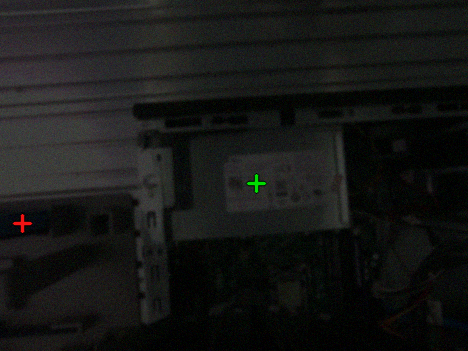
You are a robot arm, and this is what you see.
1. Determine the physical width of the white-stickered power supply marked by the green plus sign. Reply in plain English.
Width-wise, the white-stickered power supply marked by the green plus sign comes in at 10.8 cm.
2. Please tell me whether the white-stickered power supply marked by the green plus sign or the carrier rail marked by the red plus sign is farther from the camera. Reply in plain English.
Comparing how far the white-stickered power supply marked by the green plus sign and the carrier rail marked by the red plus sign are from the camera, the farther is the carrier rail.
